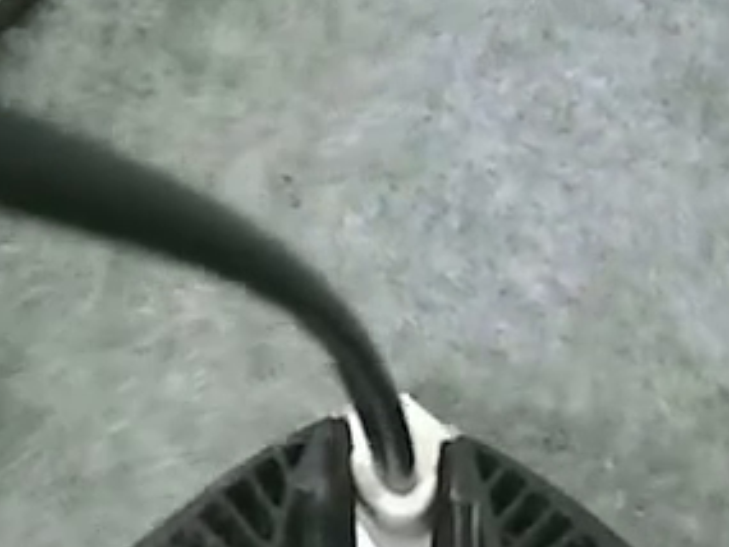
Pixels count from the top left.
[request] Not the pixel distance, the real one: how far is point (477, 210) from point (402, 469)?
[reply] They're about 3.2 inches apart.
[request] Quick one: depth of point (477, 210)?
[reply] 7.8 inches.
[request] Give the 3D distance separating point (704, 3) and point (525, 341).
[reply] They're about 2.7 inches apart.
